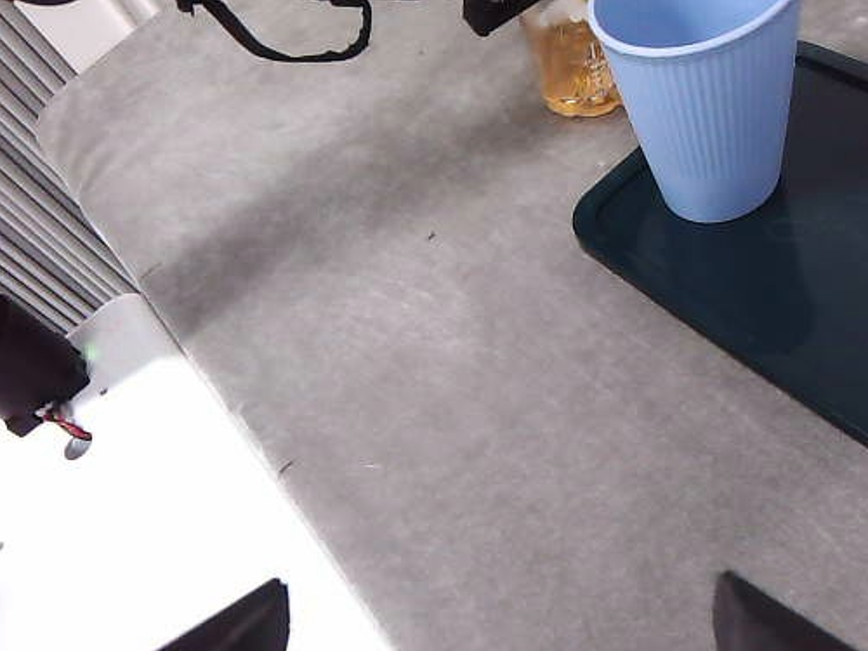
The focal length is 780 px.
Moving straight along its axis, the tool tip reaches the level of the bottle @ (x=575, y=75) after 35.8 centimetres.
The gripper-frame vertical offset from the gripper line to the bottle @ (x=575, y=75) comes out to 8.9 centimetres up.
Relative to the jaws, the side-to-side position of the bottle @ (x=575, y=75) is 4.2 centimetres right.
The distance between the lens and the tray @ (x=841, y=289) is 33.7 centimetres.
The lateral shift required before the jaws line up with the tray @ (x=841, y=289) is 14.6 centimetres right.
